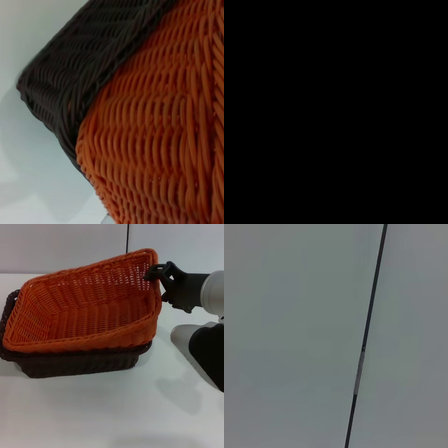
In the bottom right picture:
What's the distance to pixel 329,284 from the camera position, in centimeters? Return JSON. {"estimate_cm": 45.8}
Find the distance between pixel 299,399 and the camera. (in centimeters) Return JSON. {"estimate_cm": 47.6}
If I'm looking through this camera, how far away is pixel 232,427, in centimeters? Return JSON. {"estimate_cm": 48.5}
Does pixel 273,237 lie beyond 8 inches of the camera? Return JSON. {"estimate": true}
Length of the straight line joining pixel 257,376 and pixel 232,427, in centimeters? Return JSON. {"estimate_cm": 6.6}
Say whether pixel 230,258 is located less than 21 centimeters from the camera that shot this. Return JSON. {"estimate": false}
